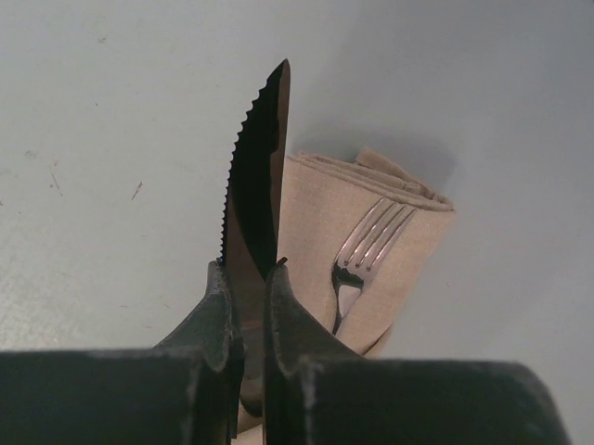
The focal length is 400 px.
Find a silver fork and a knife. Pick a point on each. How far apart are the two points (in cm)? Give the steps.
Silver fork: at (368, 246), depth ≈ 22.3 cm
Knife: at (250, 222), depth ≈ 12.4 cm
Offset across the image ≈ 6.5 cm
Depth offset = 22.3 - 12.4 = 9.9 cm
Straight-line distance = sqrt(offset across the image^2 + depth offset^2) = sqrt(6.5^2 + 9.9^2) = 11.8 cm
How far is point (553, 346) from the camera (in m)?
0.302
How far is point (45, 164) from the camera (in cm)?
19.2
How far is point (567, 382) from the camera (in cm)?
31.8
